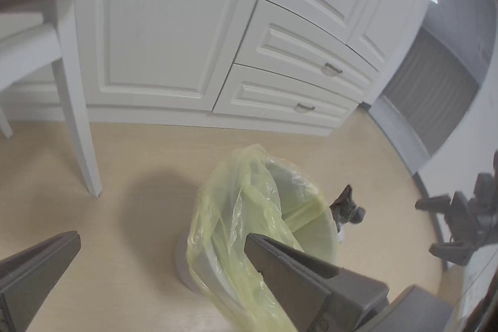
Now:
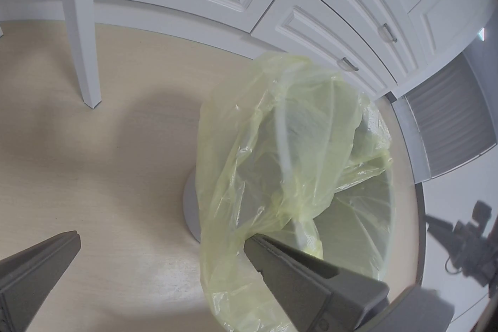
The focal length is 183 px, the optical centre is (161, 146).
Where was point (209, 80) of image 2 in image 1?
[185, 157]
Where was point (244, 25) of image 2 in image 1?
[206, 106]
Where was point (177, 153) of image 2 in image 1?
[165, 223]
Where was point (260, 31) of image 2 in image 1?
[219, 107]
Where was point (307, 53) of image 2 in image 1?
[264, 111]
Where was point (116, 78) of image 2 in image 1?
[111, 169]
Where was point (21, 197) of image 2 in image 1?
hidden
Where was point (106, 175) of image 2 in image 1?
[113, 247]
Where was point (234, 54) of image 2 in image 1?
[203, 128]
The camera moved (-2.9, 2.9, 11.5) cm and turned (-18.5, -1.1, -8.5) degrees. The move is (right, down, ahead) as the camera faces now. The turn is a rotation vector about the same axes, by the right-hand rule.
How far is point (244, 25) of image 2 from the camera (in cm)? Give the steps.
In image 1: (206, 106)
Lens distortion: too large to triangulate
Depth by eye ≈ 39.5 cm
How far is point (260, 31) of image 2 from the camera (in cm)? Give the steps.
In image 1: (219, 107)
Lens distortion: too large to triangulate
Depth by eye ≈ 40.1 cm
